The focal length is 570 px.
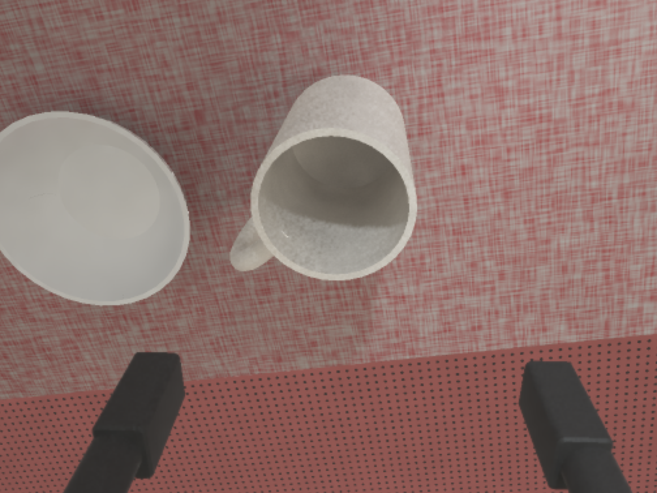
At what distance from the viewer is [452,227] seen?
1.080ft

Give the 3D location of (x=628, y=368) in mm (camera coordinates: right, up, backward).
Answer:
(797, -322, -1490)

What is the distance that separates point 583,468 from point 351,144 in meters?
0.23

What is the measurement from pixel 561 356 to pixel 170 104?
142.2cm

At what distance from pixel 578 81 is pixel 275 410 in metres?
1.50

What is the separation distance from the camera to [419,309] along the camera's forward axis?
0.36 m

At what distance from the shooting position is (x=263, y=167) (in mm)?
215

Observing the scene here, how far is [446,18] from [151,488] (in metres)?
1.90

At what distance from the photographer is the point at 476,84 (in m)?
0.29

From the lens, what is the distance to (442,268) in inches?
13.48

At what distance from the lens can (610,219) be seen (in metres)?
0.32

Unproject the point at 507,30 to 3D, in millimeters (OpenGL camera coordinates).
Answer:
(90, 108, -276)

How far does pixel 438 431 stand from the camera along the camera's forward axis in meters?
1.64

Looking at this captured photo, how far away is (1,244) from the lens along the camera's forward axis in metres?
0.32
